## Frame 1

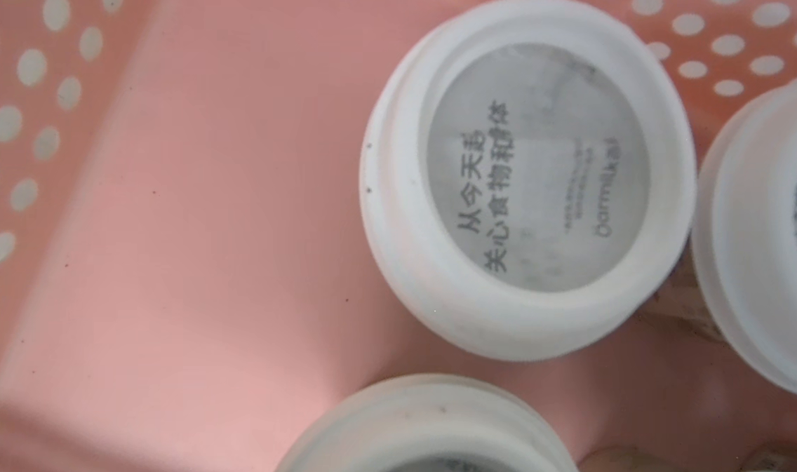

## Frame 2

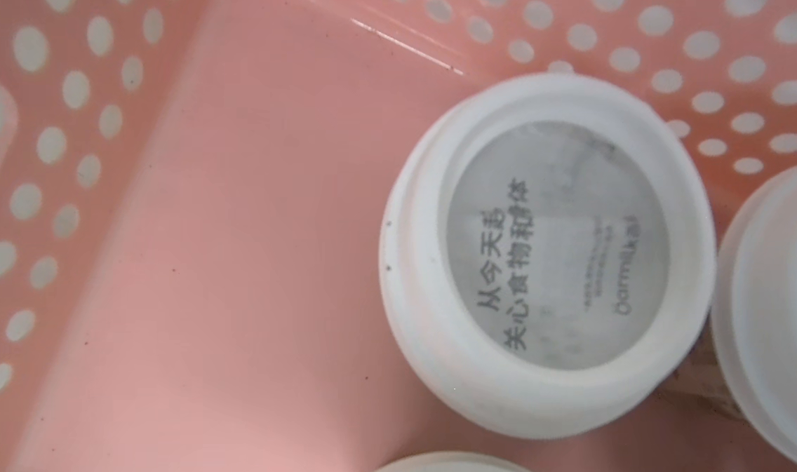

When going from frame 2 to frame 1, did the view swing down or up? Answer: Down.
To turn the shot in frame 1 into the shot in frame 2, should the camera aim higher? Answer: Yes.
